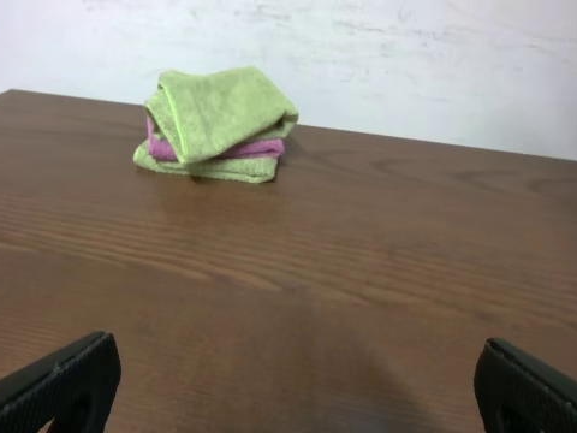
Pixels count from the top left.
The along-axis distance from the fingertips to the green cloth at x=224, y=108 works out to 38.6 cm.
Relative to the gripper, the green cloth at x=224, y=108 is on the left.
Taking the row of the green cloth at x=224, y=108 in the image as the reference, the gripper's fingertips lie below it.
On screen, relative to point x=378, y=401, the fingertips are higher.
